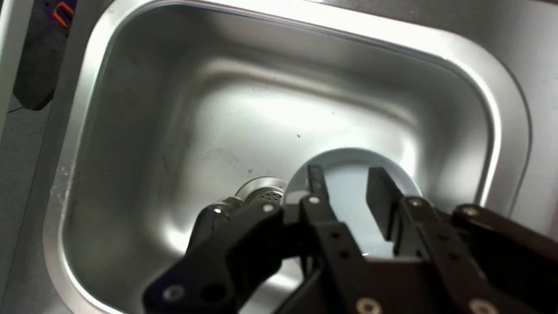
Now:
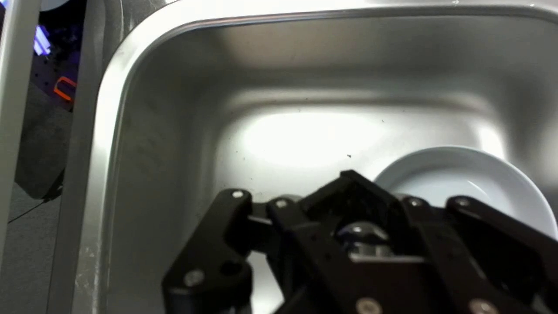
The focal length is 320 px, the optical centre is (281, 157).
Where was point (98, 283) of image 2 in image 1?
[69, 196]
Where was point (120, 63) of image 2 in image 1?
[110, 20]
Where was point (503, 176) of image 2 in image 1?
[406, 183]
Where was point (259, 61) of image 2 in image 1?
[236, 38]
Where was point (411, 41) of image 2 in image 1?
[359, 57]
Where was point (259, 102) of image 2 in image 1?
[234, 71]
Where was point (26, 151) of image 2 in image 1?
[22, 64]
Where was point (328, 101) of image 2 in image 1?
[292, 85]
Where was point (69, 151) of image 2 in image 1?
[58, 85]
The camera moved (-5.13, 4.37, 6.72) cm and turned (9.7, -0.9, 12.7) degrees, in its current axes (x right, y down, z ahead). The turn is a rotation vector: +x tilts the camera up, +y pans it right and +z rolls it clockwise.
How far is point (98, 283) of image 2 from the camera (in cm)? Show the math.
In image 1: (69, 196)
Lens distortion: small
Without the rotation = (69, 196) rotated by (-9.7, 0.9, -12.7) degrees = (86, 299)
Disparity in y = 299 - 283 = 16 px
Pixels from centre = 299 - 157 = 142 px
Depth = (focal length * move down - pixels from centre * move ahead) / disparity = (320 * 4.37 - 142 * 6.72) / 16 = (1398.4 - 954.24) / 16 = 444.16 / 16 = 27.8 cm
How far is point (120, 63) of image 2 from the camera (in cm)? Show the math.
In image 1: (110, 20)
Lens distortion: small
Without the rotation = (110, 20) rotated by (-9.7, 0.9, -12.7) degrees = (105, 118)
Disparity in y = 118 - 63 = 55 px
Pixels from centre = 118 - 157 = -39 px
Depth = (focal length * move down - pixels from centre * move ahead) / disparity = (320 * 4.37 - (-39) * 6.72) / 55 = (1398.4 - (-262.08)) / 55 = 1660.48 / 55 = 30.2 cm
